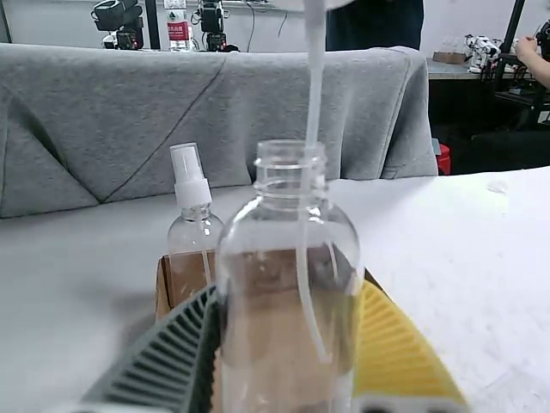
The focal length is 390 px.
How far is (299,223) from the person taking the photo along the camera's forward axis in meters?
0.10

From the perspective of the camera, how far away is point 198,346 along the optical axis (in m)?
0.09

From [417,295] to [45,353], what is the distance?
302 millimetres

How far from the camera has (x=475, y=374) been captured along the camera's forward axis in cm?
27.3

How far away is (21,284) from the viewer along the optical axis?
1.146ft

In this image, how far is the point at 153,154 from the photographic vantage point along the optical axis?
39.0 centimetres

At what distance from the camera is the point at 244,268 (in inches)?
4.21

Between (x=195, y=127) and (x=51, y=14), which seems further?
(x=51, y=14)

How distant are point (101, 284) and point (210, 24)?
924 mm

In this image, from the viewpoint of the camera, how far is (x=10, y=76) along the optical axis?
284mm

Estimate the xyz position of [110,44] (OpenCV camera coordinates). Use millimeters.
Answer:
(-447, -442, 1052)

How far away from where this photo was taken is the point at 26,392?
0.26 m

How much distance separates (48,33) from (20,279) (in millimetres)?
1688

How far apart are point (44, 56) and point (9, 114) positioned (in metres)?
0.06

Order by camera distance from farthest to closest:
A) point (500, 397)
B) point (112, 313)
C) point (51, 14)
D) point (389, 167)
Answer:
point (51, 14) > point (389, 167) > point (112, 313) > point (500, 397)

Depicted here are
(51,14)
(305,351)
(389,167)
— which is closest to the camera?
(305,351)

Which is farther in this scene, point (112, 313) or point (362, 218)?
point (362, 218)

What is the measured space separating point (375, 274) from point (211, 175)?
21.4 cm

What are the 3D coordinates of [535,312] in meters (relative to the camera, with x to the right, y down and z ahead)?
(0.219, 0.088, 0.327)

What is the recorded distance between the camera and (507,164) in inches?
61.18

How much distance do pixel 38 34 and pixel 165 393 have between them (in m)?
2.00

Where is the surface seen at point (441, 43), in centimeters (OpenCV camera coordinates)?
(94.1, -93.7, 221.8)

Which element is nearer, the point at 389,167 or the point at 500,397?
the point at 500,397
